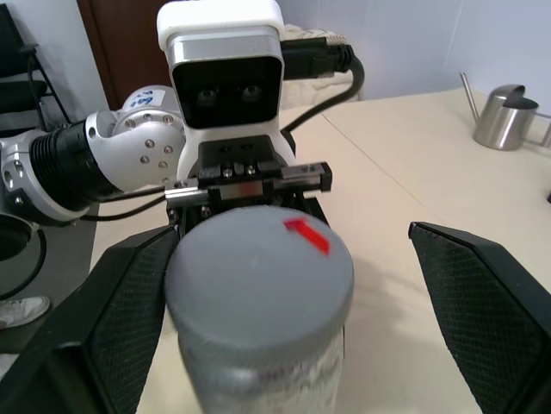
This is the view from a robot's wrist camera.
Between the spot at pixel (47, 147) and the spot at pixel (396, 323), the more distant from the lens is the spot at pixel (396, 323).
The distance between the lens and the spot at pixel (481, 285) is 70 millimeters.
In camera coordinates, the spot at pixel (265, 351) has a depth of 72 millimeters.
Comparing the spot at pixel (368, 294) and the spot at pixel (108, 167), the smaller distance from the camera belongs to the spot at pixel (108, 167).
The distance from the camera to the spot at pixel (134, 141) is 212 millimeters.
